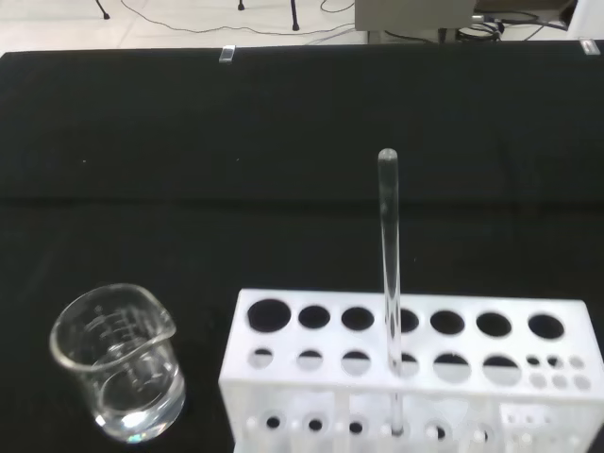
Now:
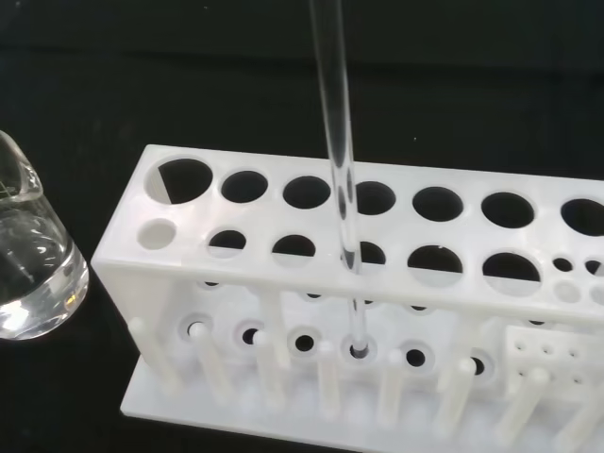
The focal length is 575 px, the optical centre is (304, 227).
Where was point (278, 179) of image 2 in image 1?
[337, 310]
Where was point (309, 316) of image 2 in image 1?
[358, 407]
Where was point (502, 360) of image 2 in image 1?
[500, 430]
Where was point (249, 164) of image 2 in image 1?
[315, 300]
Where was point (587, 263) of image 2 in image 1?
[548, 360]
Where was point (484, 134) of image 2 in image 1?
[466, 254]
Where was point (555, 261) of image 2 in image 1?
[528, 360]
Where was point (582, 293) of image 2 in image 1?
[547, 380]
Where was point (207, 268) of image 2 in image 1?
[299, 380]
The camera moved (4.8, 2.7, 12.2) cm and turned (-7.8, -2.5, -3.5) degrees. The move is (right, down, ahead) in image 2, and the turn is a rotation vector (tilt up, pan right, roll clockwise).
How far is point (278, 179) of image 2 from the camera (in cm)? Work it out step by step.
Match in image 1: (337, 310)
Lens distortion: small
Corrected for the turn = (337, 310) rotated by (7.8, 2.5, 3.5) degrees = (359, 234)
Shift in x = 359 - 278 = 81 px
Pixels from centre = 359 - 304 = 55 px
Depth = (focal length × move right - pixels from centre × move ahead) / shift = (575 × 4.8 - 55 × 12.2) / 81 = (2760 - 671) / 81 = 2089 / 81 = 25.8 cm
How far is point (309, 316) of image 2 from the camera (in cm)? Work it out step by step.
Match in image 1: (358, 407)
Lens distortion: small
Corrected for the turn = (358, 407) rotated by (7.8, 2.5, 3.5) degrees = (373, 328)
Shift in x = 373 - 309 = 64 px
Pixels from centre = 373 - 304 = 69 px
Depth = (focal length × move right - pixels from centre × move ahead) / shift = (575 × 4.8 - 69 × 12.2) / 64 = (2760 - 841.8) / 64 = 1918.2 / 64 = 30.0 cm
